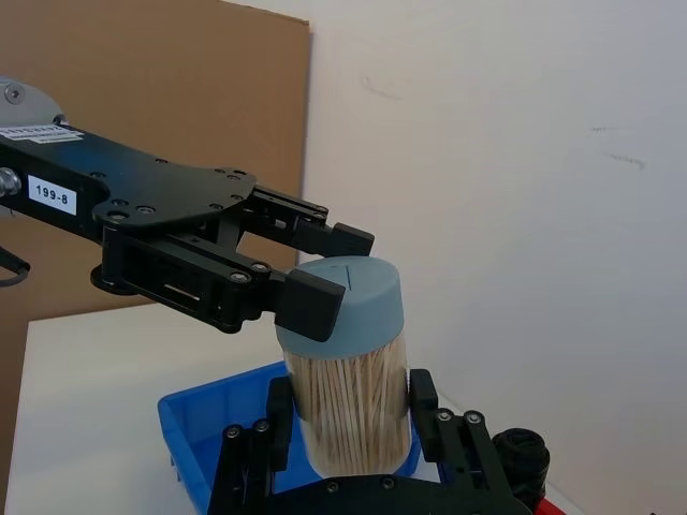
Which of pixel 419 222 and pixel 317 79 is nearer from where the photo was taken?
pixel 419 222

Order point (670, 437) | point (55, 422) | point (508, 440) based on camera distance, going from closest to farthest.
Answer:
point (508, 440) < point (670, 437) < point (55, 422)

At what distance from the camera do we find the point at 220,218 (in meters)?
0.154

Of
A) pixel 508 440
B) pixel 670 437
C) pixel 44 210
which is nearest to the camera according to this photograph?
pixel 44 210

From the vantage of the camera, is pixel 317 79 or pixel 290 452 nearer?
pixel 290 452

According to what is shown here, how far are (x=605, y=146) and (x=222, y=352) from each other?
55.0 cm

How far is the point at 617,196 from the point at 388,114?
339mm

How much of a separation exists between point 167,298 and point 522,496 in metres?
0.274

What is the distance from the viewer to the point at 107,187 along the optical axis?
0.143 metres

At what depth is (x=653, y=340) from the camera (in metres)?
0.361

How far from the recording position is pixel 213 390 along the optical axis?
1.484 ft

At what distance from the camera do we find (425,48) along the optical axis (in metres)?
0.541

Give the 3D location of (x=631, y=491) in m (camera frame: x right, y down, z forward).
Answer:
(0.270, 0.218, 0.391)

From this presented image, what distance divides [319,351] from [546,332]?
15.14 inches

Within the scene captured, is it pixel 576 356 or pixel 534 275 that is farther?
pixel 534 275

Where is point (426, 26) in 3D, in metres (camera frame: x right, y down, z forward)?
(0.108, -0.295, 0.534)

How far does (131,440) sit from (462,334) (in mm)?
413

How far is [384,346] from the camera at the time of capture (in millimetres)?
141

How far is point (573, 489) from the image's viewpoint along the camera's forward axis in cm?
44.1

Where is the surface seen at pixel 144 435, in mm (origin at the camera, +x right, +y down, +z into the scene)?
(-226, 202, 479)

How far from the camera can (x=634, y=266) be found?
36.8 cm

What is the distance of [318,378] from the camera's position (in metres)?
0.141

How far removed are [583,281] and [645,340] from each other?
7.2 cm
